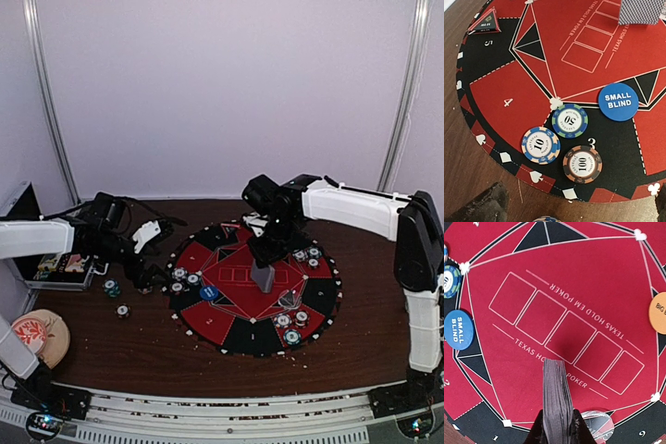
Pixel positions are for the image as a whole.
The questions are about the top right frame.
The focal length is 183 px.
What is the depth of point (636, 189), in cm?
17.8
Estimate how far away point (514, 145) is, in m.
0.198
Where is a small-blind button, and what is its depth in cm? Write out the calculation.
Location: (618, 102)
Edge pixels: (598, 102), (638, 102)
Size in the image = 638 − 598 = 40 px
Real size ≈ 4.8 cm
Depth = focal length × real size / size in the image = 183 × 4.8 / 40 = 22.0 cm
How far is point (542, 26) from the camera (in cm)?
26.3
